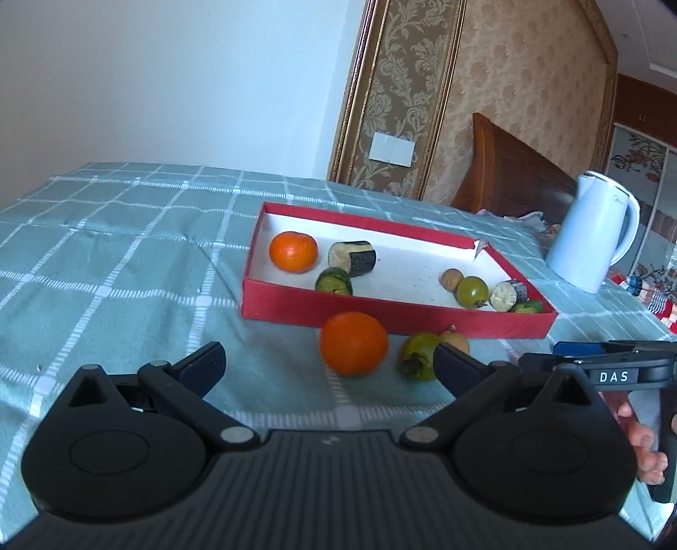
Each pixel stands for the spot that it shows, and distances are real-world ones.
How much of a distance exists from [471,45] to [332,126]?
74.0 centimetres

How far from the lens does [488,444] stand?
0.05 m

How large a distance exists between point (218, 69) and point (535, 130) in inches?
63.39

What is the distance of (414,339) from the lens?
0.20 metres

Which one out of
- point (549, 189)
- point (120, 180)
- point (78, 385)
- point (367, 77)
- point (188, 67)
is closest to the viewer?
point (78, 385)

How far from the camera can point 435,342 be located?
0.652 feet

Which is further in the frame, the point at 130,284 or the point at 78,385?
the point at 130,284

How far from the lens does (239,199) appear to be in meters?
0.46

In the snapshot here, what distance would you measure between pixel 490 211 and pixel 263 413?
1293 millimetres

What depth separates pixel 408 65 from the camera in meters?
0.83

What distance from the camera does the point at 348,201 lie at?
58.5 cm

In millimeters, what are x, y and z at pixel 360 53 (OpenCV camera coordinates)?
(86, -602, 738)

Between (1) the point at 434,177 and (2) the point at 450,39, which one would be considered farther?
(1) the point at 434,177

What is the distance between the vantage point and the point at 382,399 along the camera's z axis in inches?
7.09

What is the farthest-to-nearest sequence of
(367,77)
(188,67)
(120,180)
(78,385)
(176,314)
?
(367,77) → (188,67) → (120,180) → (176,314) → (78,385)

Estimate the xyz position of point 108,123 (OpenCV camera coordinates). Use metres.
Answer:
(-0.585, -0.382, 0.618)

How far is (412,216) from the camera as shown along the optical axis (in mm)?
585

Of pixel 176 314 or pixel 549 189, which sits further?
pixel 549 189

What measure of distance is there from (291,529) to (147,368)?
0.07 meters

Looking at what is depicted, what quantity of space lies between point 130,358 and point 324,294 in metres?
0.14

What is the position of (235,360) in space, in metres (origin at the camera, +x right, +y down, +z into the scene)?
(-0.059, 0.058, 0.184)

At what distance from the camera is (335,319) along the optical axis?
19.1 cm

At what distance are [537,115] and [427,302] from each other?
1.70 meters
